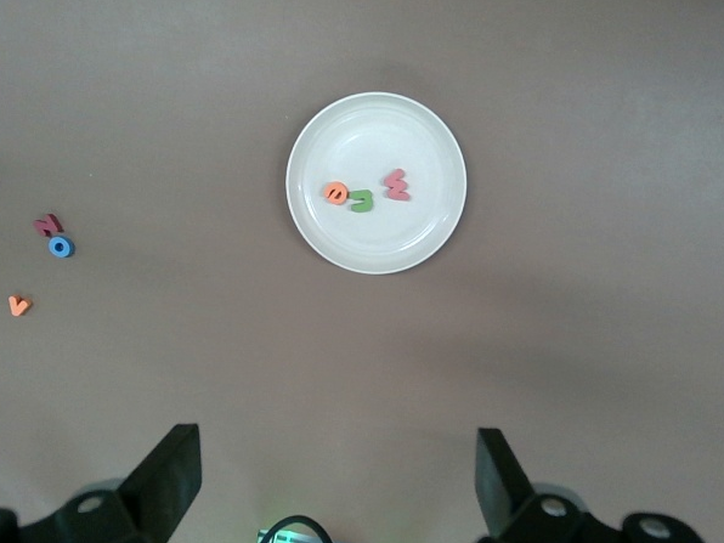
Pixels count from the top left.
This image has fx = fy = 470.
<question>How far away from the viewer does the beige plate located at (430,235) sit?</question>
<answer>0.537 metres</answer>
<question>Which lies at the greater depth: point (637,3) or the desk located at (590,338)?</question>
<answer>the desk located at (590,338)</answer>
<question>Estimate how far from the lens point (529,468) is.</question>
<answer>0.625 metres</answer>
